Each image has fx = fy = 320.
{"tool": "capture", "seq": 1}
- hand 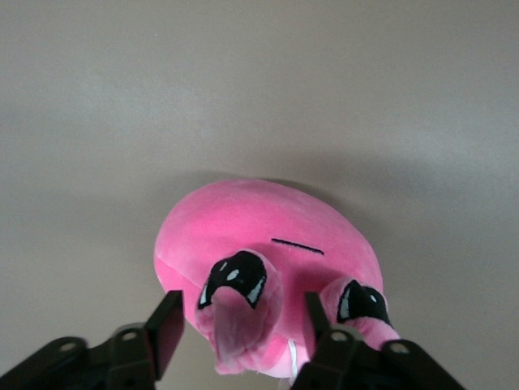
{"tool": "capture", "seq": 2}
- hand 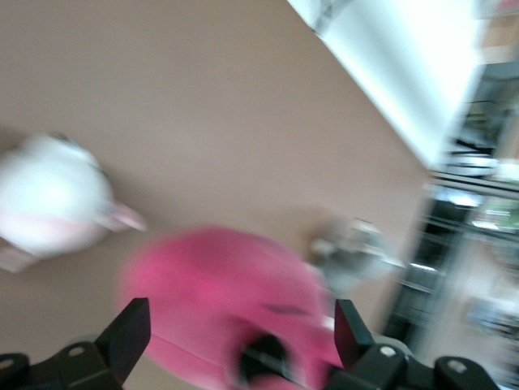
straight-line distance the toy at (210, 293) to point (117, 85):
13.7 inches
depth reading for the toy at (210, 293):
8.9 inches
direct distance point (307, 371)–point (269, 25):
22.1 inches
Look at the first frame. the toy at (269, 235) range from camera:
7.6 inches
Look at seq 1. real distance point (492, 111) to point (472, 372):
11.4 inches
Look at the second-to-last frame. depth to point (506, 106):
11.9 inches
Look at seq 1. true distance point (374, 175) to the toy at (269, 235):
6.7 inches
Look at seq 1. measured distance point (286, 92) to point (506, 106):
8.4 inches
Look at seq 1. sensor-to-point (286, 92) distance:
11.9 inches
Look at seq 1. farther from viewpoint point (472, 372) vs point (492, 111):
point (472, 372)
